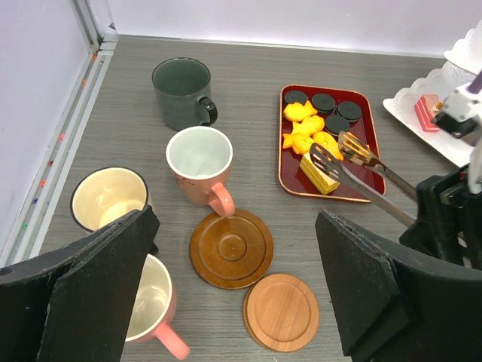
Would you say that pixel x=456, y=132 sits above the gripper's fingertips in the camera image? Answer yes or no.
yes
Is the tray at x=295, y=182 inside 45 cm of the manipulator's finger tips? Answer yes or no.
yes
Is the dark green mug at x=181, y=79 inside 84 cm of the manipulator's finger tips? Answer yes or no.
yes
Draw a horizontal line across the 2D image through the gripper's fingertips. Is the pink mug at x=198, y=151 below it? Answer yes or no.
no
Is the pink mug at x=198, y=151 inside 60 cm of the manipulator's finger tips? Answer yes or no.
yes
